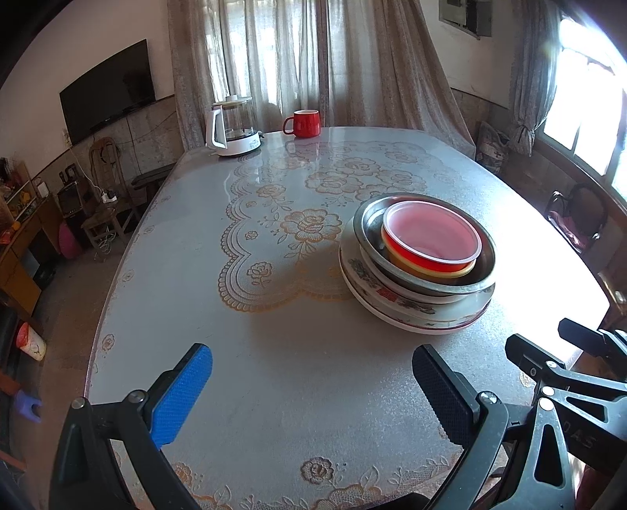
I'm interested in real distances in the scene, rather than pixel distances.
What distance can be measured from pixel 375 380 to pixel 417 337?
0.067 meters

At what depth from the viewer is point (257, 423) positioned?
17.8 cm

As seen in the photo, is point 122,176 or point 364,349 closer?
point 364,349

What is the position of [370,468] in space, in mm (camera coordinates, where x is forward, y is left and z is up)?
(148, -49, -161)

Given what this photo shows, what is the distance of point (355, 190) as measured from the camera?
43.5 centimetres

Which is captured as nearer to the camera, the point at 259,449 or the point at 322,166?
the point at 259,449

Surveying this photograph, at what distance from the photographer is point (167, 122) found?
137.9cm

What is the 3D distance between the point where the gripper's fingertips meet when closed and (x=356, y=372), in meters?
0.106

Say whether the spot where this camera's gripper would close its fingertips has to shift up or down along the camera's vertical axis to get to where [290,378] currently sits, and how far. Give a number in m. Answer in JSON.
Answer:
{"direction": "down", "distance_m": 0.062}

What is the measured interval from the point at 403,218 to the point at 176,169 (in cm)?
65.4

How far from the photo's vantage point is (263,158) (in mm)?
573

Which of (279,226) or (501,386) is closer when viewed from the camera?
(501,386)

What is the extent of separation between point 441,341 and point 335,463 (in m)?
0.162

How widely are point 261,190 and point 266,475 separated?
1.486 feet

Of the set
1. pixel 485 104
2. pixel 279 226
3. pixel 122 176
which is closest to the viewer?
pixel 279 226

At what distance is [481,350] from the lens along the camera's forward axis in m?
0.211

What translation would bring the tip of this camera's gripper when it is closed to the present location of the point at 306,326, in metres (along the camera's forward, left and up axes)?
(0.115, 0.005, -0.019)

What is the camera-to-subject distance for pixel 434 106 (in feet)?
4.636

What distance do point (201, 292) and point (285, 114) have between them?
5.810ft

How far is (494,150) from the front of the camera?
1.762 metres

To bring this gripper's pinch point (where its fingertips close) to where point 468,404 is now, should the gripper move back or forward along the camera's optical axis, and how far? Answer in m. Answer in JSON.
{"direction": "back", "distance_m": 0.070}

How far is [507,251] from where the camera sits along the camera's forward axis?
0.317m

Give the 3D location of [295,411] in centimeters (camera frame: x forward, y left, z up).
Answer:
(18.7, 1.4, -12.0)

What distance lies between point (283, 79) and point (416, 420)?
1.963m

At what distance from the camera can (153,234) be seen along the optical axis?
0.373 meters

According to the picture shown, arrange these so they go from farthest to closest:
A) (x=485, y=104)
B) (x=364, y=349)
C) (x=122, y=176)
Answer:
1. (x=485, y=104)
2. (x=122, y=176)
3. (x=364, y=349)

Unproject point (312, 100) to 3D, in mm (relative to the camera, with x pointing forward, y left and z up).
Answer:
(1509, -5, 1339)
